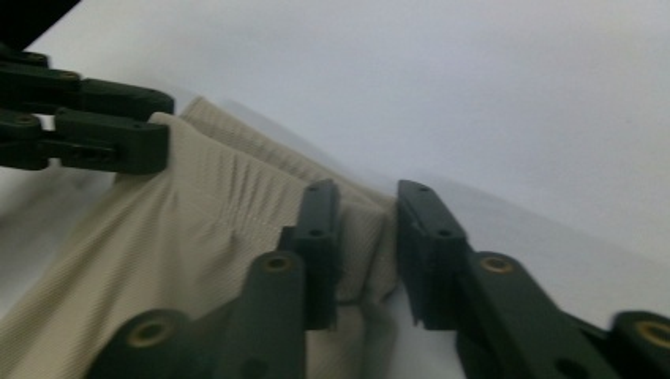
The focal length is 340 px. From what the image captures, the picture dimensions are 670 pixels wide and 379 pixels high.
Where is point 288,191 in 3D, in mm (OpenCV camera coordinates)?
(-15, 1, 113)

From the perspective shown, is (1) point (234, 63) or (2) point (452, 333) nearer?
(2) point (452, 333)

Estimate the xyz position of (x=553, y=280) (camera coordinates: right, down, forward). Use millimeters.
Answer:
(57, 23, 88)

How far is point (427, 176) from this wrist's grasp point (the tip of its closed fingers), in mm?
26

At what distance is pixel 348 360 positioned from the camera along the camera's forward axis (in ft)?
0.27

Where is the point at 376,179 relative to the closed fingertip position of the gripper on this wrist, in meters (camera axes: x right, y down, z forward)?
(0.006, -0.012, 0.008)

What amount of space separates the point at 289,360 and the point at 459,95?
11.1cm

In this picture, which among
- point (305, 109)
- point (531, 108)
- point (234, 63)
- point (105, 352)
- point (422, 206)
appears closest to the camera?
point (105, 352)

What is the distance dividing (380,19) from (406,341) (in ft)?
0.47

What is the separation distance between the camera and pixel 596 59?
11.5cm

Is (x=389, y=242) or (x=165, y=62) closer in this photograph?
(x=389, y=242)

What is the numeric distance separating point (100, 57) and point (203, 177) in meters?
0.19

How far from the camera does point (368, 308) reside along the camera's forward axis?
87 mm

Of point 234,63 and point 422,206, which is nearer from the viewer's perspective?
point 422,206

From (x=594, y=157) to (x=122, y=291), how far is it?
155 millimetres

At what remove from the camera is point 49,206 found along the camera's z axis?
0.18 meters

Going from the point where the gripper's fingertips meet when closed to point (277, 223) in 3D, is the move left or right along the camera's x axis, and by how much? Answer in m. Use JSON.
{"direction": "left", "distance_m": 0.027}

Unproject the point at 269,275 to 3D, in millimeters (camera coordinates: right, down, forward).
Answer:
(-12, 16, 66)

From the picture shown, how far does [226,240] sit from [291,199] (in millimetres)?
25

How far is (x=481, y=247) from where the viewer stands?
0.10m

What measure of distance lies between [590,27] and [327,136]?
0.335ft

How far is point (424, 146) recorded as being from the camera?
4.71 inches

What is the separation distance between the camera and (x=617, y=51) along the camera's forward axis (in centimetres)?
11.4

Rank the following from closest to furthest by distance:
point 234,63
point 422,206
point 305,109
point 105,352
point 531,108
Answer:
point 105,352
point 422,206
point 531,108
point 305,109
point 234,63

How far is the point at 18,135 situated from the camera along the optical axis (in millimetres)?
121

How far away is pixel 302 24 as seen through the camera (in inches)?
7.11

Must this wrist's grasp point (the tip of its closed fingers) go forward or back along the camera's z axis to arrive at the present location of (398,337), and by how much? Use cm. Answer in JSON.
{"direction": "back", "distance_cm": 3.0}
